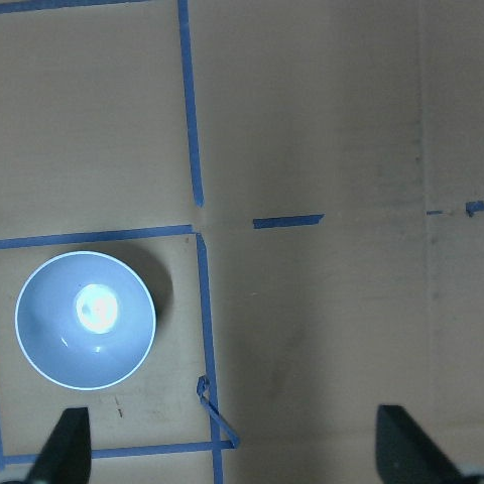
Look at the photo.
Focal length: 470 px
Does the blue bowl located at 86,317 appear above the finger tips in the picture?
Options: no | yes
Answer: yes
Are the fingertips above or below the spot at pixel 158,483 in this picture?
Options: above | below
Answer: above
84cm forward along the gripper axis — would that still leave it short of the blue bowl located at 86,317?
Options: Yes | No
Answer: No
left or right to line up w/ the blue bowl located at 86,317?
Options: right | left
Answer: left
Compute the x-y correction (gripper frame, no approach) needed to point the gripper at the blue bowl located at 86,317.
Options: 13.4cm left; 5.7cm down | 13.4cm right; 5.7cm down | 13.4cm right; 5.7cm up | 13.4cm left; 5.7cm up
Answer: 13.4cm left; 5.7cm down
